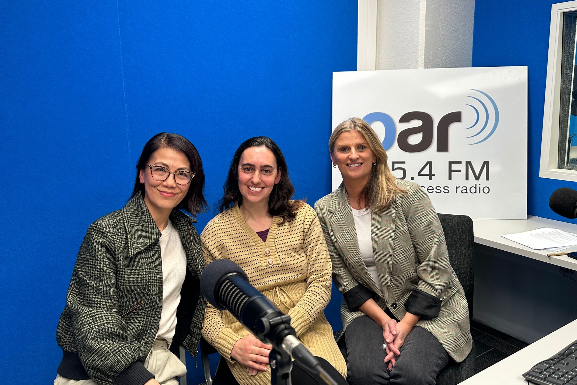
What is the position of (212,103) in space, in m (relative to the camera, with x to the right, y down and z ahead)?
(-0.43, -0.51, 2.61)

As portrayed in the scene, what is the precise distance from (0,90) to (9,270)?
0.82 m

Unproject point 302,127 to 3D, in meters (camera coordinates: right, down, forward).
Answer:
(0.09, -0.42, 2.99)

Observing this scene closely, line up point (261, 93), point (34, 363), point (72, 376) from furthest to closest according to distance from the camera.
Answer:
point (261, 93) → point (34, 363) → point (72, 376)

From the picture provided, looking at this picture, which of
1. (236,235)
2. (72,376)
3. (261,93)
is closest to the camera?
(72,376)

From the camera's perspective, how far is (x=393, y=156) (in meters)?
3.07

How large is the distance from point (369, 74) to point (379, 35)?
43 centimetres

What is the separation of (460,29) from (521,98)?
0.67 metres

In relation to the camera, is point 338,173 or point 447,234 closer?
point 447,234

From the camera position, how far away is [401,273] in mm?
2070

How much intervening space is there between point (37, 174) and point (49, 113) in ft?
0.95

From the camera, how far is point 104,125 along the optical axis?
2291 mm

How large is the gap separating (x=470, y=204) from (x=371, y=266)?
4.01ft

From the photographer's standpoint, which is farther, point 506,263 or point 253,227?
point 506,263

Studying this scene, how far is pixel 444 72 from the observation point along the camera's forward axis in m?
3.00

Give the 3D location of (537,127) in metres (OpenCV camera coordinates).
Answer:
(1.62, -0.42, 2.99)

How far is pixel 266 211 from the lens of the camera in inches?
80.1

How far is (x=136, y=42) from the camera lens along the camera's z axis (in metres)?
2.34

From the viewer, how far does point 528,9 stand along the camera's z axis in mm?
2943

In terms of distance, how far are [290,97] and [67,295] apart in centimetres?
185

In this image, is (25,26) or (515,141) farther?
(515,141)

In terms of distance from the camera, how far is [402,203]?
6.80 ft

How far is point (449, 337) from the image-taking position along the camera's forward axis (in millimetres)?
1918
